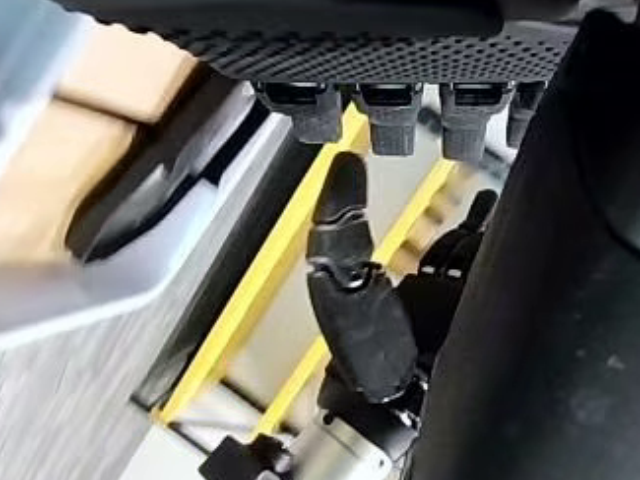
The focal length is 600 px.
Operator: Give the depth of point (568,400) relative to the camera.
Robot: About 8.3 centimeters.
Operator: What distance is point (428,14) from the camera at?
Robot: About 6.8 centimeters.
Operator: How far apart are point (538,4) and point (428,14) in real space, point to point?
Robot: About 1.3 centimeters.
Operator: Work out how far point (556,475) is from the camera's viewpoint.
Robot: About 8.9 centimeters.
